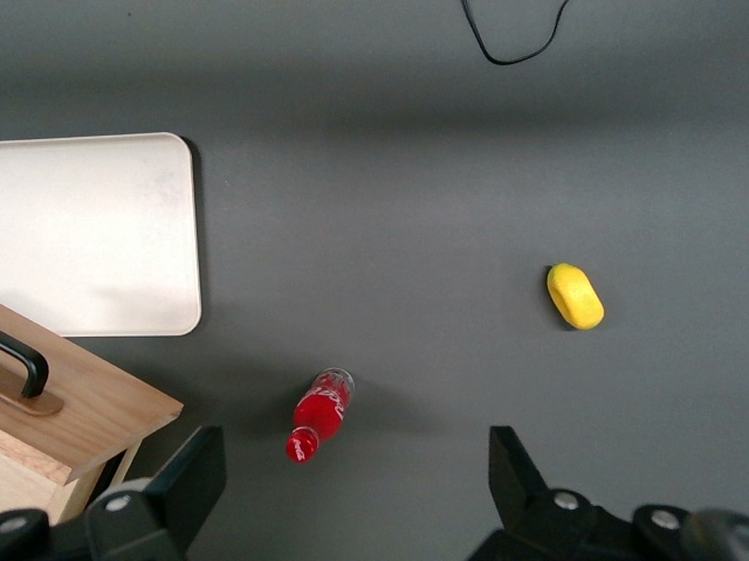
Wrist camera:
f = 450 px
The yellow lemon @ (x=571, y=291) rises 5.3 centimeters from the table.
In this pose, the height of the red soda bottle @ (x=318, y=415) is 18.7 centimeters.
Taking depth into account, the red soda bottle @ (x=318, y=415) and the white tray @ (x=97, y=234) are 40.7 centimeters apart.
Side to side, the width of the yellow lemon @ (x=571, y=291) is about 4.7 centimeters.
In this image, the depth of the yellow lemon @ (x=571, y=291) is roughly 52.3 centimeters.
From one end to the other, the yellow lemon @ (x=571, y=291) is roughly 8.4 centimeters.
